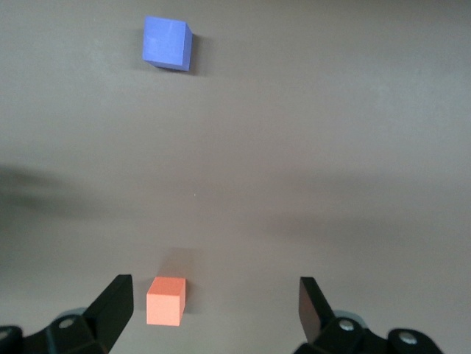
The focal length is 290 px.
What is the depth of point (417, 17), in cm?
46.1
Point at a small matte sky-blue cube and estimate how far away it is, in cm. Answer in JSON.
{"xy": [167, 37], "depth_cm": 40.7}
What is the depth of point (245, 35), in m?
0.466
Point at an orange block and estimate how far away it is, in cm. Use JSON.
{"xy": [165, 294], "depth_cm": 52.3}
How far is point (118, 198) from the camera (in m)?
0.528
